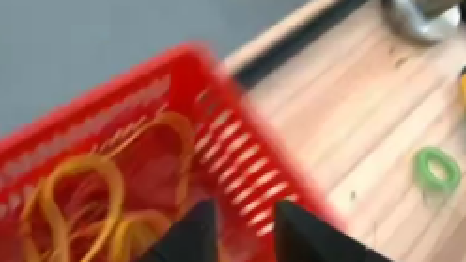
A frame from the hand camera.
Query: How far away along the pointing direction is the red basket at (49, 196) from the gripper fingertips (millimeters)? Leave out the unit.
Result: 64
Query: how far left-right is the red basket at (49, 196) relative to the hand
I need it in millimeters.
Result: 83 left
